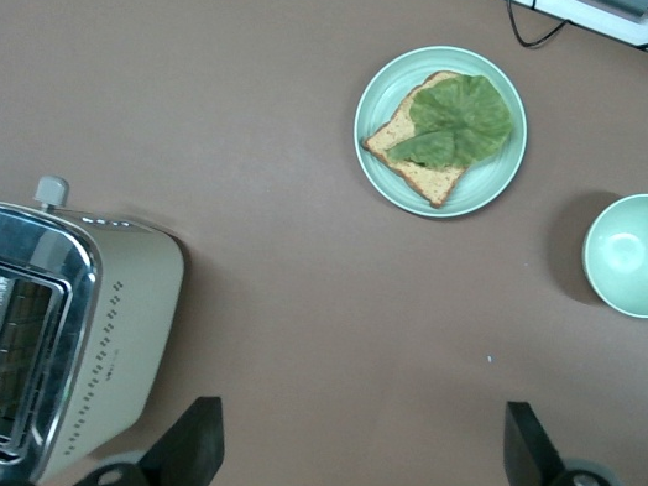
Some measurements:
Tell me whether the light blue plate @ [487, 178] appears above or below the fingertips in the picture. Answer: Above.
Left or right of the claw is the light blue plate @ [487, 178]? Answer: Right.
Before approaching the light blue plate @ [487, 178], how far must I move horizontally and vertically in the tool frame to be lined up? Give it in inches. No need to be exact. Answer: Right 5 inches, up 4 inches.
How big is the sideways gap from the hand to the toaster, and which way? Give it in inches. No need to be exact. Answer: Left 10 inches.
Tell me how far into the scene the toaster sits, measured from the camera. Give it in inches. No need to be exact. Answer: Approximately 16 inches.
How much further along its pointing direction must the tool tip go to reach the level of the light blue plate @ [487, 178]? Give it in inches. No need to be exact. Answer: Approximately 16 inches.
